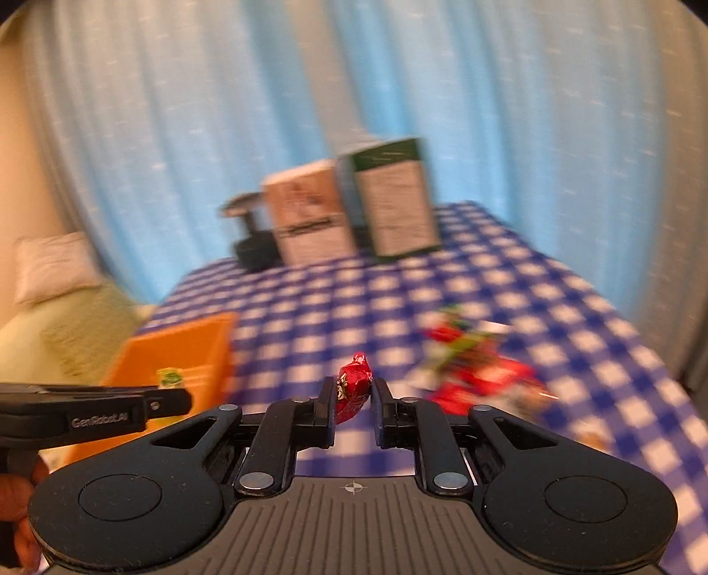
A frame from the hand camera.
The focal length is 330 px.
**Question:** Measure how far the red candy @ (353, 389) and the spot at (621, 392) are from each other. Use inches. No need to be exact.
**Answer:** Around 11 in.

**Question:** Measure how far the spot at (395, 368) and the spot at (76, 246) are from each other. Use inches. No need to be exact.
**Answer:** Around 61 in.

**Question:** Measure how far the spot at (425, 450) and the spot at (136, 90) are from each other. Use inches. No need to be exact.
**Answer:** Around 52 in.

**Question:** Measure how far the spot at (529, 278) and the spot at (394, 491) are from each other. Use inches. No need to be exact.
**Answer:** Around 18 in.

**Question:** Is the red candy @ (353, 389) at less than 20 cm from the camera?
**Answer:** Yes.

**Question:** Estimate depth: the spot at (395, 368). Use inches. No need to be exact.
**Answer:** Around 15 in.

